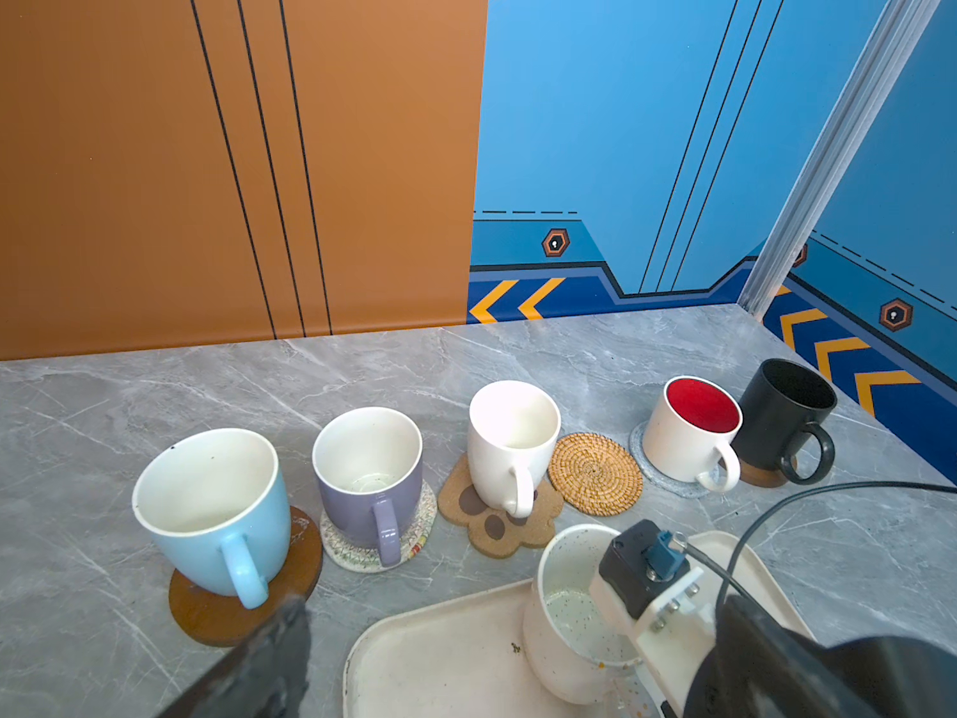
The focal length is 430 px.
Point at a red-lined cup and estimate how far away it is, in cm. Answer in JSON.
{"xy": [695, 433], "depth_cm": 43.9}
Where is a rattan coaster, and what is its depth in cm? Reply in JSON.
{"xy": [595, 471], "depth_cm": 48.7}
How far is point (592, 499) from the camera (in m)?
0.460
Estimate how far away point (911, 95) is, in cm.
61.9
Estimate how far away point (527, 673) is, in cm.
33.3
